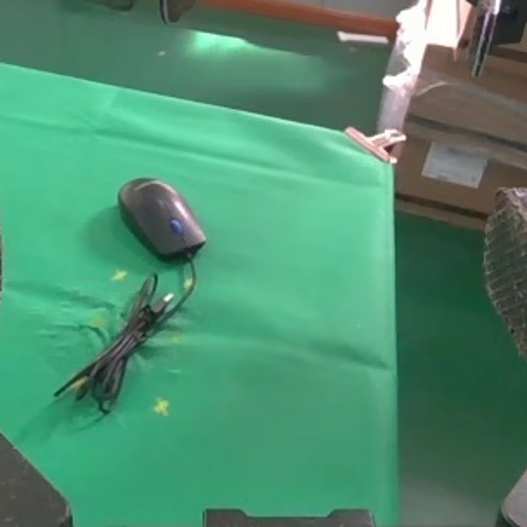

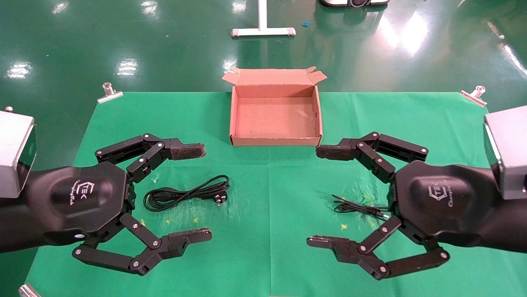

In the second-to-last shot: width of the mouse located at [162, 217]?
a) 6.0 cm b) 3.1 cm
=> a)
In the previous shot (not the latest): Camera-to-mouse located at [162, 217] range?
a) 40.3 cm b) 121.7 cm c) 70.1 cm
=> c)
